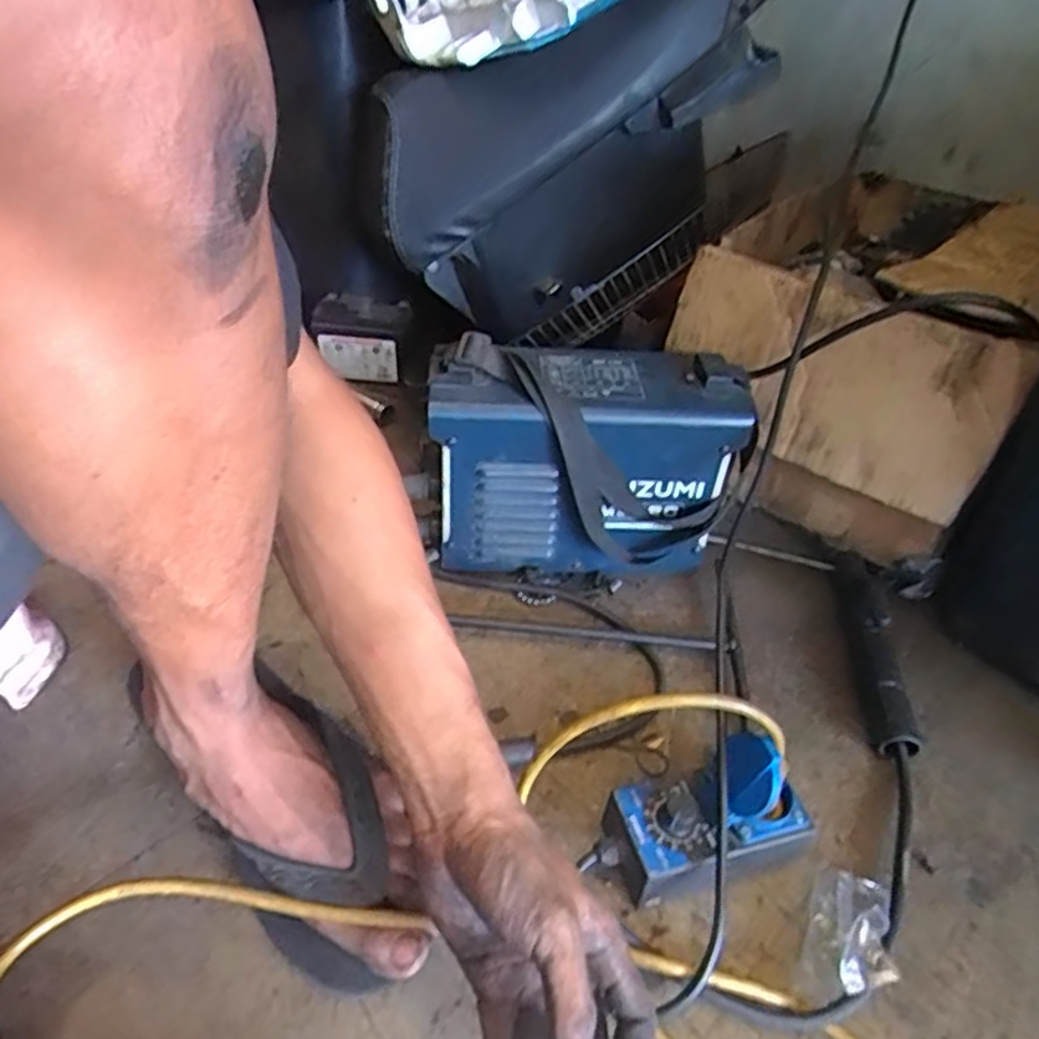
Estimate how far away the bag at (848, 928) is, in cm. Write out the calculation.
Edge pixels: (825, 869), (825, 1004)
Real size ≈ 7.9 cm
Size in pixels = 1004 − 869 = 135 px
Focal length ≈ 740 px
Distance from the camera = focal length × real size / size in pixels = 740 × 7.9 / 135 = 43.3 cm
